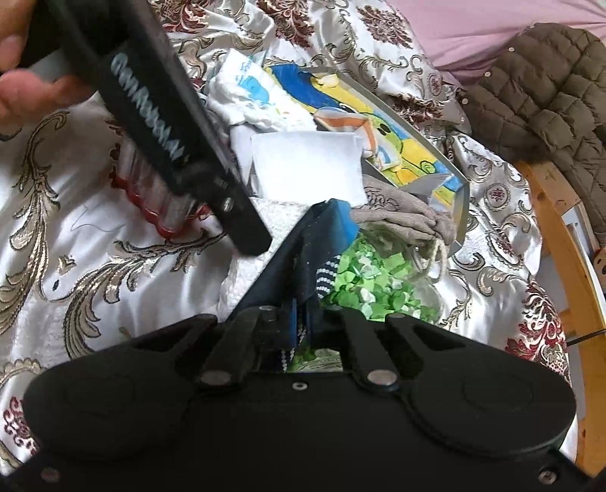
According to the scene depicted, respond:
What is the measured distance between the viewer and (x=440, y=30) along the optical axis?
2.329 ft

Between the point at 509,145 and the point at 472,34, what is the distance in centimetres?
50.8

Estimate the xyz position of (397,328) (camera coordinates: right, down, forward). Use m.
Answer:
(0.028, 0.026, 0.083)

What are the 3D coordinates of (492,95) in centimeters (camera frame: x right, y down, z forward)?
(53.7, -44.2, 61.3)

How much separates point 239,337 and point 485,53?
3.883ft

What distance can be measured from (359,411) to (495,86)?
92.1 centimetres

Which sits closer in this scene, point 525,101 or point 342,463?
point 342,463

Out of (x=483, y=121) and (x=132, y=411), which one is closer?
(x=132, y=411)

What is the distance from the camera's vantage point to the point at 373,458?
0.125ft

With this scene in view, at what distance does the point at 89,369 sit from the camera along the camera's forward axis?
4.9 cm

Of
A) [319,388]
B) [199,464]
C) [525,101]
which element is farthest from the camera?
[525,101]

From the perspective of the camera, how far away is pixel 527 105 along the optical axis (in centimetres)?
52.4

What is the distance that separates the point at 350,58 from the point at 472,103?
16.31 inches

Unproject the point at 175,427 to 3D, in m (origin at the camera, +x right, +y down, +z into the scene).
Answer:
(-0.026, 0.035, 0.042)

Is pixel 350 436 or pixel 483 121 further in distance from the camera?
pixel 483 121

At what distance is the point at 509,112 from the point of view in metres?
0.574

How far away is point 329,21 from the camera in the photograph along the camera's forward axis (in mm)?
550

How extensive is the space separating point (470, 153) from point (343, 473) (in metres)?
0.801

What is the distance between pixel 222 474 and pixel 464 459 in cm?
4.3

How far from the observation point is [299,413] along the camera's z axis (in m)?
0.048

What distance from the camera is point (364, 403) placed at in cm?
5.0

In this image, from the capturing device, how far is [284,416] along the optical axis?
1.85 inches

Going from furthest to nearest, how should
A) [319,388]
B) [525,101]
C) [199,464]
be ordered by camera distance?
[525,101]
[319,388]
[199,464]
